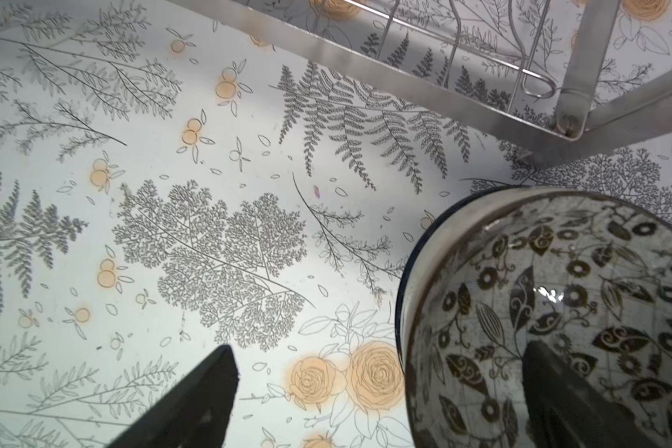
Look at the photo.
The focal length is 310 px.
How far off is the dark leaf-patterned bowl at (578, 312) from whoever took this picture?

about 0.143 m

Q: lateral offset of the dark leaf-patterned bowl at (578, 312) from the end effector's fingertips.

0.091 m right

